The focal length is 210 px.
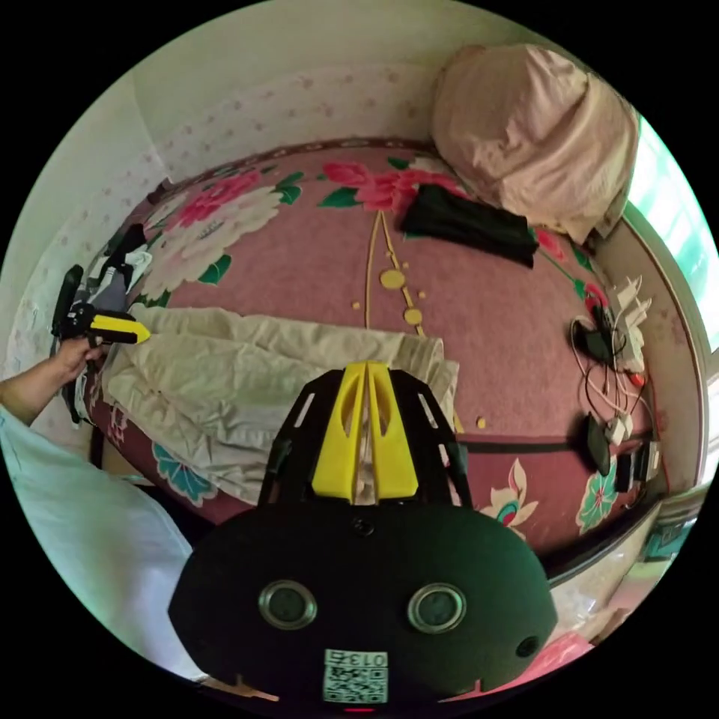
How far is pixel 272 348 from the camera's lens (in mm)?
290

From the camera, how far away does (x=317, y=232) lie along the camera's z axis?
0.41 metres

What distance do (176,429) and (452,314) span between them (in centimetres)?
45.7

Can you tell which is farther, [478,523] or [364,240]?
[364,240]

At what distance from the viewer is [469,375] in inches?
10.74

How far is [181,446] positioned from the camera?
21.8 cm

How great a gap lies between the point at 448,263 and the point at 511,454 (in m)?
0.34

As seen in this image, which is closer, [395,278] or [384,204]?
[395,278]

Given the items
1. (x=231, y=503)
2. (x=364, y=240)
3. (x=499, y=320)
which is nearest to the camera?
(x=231, y=503)

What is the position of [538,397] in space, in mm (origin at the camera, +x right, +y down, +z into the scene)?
(271, 48, 254)

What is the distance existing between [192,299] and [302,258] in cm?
25.7

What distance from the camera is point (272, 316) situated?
1.064 ft

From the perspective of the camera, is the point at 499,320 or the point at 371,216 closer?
the point at 499,320

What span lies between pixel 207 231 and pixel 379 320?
0.65 meters

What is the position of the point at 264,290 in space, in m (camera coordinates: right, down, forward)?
(-0.177, -0.137, 0.348)

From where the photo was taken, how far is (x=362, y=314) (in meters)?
0.32

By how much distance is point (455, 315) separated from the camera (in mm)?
310

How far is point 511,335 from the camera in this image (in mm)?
293

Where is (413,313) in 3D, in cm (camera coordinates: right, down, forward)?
(8.0, -8.2, 31.4)

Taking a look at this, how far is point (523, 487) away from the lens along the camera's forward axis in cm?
21.3

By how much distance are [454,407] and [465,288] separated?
0.699 feet

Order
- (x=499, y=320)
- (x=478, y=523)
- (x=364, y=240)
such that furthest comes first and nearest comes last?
(x=364, y=240), (x=499, y=320), (x=478, y=523)
